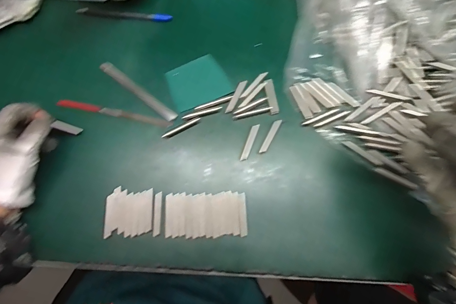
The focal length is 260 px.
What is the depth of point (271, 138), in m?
0.338
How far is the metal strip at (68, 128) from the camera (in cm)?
33.4
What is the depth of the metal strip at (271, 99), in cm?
35.4
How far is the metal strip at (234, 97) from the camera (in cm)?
35.5
